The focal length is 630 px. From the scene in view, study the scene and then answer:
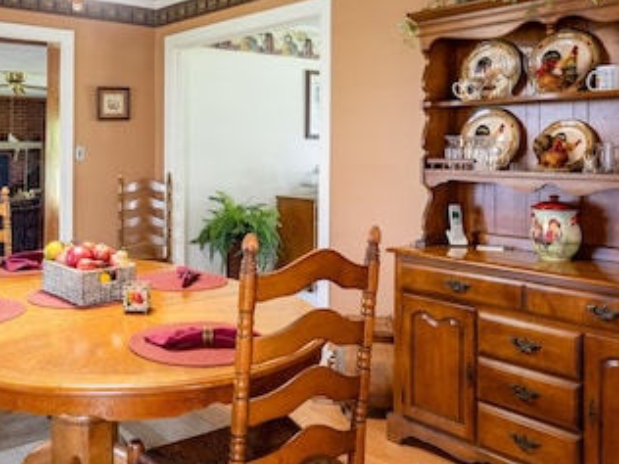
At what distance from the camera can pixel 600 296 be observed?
230cm

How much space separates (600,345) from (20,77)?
6.81 m

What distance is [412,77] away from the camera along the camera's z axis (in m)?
3.18

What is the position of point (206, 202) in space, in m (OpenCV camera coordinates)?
(-0.85, -0.24, 5.09)

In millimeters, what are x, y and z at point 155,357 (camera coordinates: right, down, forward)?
(-384, 310, 1560)

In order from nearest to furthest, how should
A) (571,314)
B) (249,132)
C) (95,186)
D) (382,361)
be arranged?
(571,314)
(382,361)
(95,186)
(249,132)

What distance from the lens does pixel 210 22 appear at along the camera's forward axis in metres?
4.23

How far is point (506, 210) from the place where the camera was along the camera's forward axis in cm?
295

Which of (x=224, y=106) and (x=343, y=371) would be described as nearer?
(x=343, y=371)

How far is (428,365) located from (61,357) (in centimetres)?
165

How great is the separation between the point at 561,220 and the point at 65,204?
10.2ft

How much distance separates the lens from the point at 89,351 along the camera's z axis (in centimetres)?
159

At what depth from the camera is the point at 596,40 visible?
262 centimetres

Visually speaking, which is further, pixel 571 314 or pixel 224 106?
pixel 224 106

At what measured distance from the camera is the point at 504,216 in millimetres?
2960

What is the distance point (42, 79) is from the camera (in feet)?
26.0

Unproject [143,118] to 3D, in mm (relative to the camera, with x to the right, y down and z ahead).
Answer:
(-1267, -868, 4659)

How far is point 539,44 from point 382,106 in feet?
2.74

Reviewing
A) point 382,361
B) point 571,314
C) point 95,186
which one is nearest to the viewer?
point 571,314

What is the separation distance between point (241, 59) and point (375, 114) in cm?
221

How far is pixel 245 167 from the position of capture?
5.37 metres

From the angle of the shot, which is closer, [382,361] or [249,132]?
[382,361]

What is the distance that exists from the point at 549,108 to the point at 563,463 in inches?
52.8
